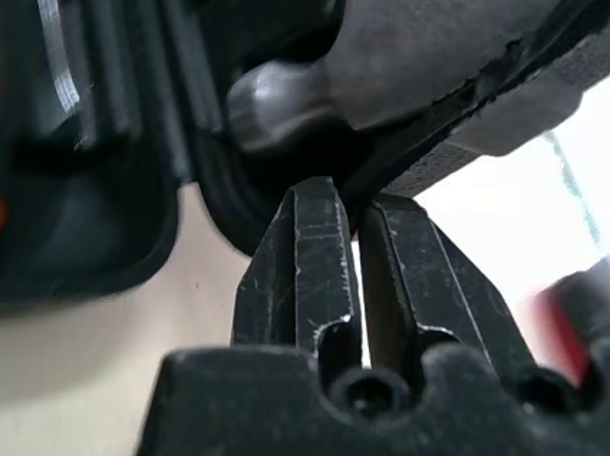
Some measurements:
Depth-wise, of the hammer at (427, 2) and the spot at (322, 20), the nearer is the hammer at (427, 2).
The spot at (45, 109) and the hammer at (427, 2) sit about 88 mm from each other.
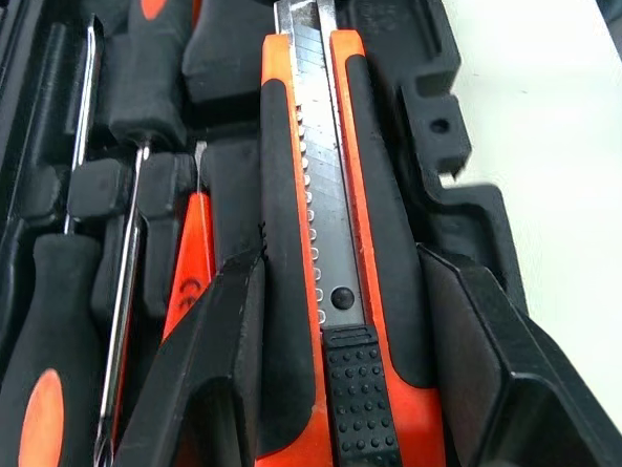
The spot at (351, 271) and the knife at (327, 257) sit about 7 mm from each other.
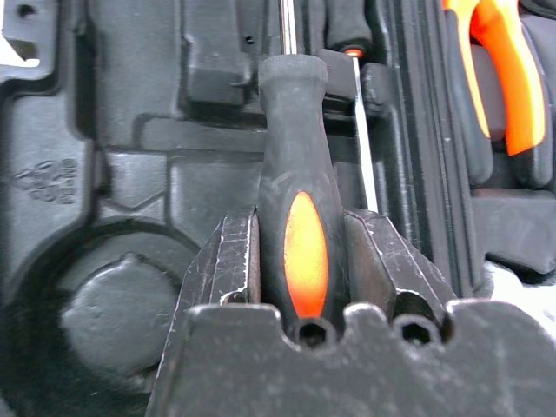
The spot at (348, 383) and the orange-and-black screwdriver at (299, 199) sit about 51 mm from each other.
